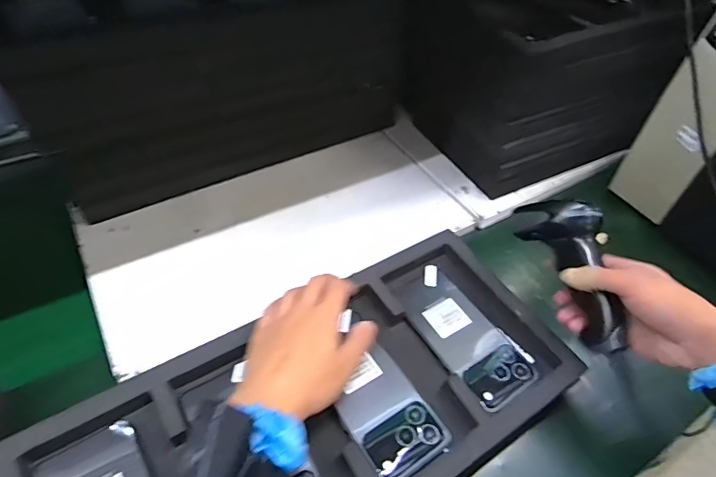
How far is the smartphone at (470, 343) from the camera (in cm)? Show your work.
Opposite edges: (411, 282), (515, 395)
Real size across the view ≈ 16.3 cm
Size in pixels = sqrt((515 - 411)^2 + (395 - 282)^2) = 154 px
Focal length ≈ 440 px
Distance = focal length * real size / size in pixels = 440 * 16.3 / 154 = 46.6 cm
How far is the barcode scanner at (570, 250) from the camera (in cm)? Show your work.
Opposite edges: (556, 200), (592, 351)
Real size across the view ≈ 16.2 cm
Size in pixels = sqrt((592 - 556)^2 + (351 - 200)^2) = 155 px
Distance = focal length * real size / size in pixels = 440 * 16.2 / 155 = 46.0 cm
